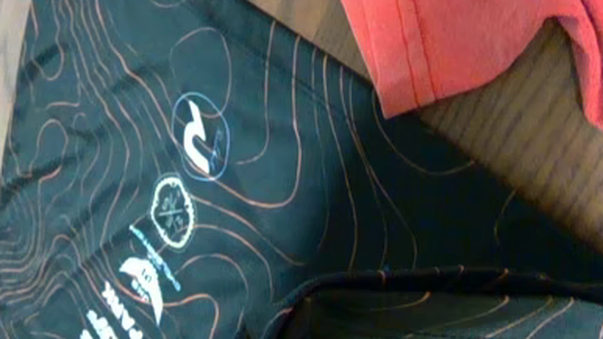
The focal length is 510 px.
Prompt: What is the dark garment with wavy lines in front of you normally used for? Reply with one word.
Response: Wearing

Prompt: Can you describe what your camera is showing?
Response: A dark fabric item with thin orange and grey contour-like lines and printed logos lies on a wood-grained surface, with a piece of coral-red cloth beside it.

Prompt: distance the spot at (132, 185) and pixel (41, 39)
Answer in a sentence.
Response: The distance from the spot at (132, 185) to pixel (41, 39) is 14.7 cm.

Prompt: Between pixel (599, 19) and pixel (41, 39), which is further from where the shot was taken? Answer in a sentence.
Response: Between pixel (41, 39) and pixel (599, 19), the one lying at greater depth is pixel (41, 39).

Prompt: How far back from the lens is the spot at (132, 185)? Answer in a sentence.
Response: The camera is separated from the spot at (132, 185) by 30.2 cm.

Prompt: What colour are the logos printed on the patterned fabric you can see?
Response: Mostly white, with some light blue

